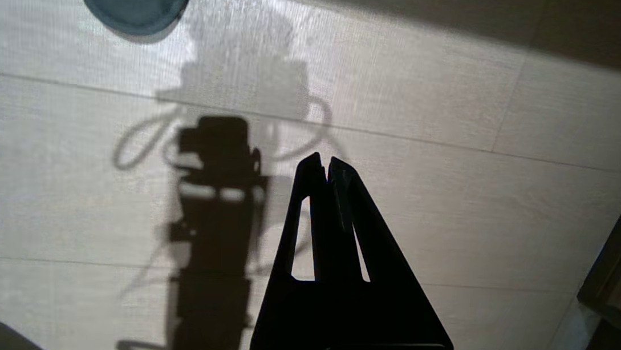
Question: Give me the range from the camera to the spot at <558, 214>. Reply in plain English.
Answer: The depth at the spot at <558, 214> is 51.5 cm.

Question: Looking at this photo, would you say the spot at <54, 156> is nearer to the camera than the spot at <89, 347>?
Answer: Yes

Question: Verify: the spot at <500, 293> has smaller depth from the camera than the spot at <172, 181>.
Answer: No

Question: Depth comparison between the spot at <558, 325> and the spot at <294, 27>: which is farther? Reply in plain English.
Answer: Between the spot at <558, 325> and the spot at <294, 27>, the greater distance from the camera belongs to the spot at <558, 325>.

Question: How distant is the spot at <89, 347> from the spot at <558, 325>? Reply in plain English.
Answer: The vector from the spot at <558, 325> to the spot at <89, 347> has a length of 68.7 cm.

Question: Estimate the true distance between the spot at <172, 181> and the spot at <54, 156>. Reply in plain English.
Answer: A string stretched from the spot at <172, 181> to the spot at <54, 156> would measure 11.5 cm.

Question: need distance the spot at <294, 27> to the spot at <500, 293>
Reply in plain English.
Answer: The vector from the spot at <294, 27> to the spot at <500, 293> has a length of 46.8 cm.

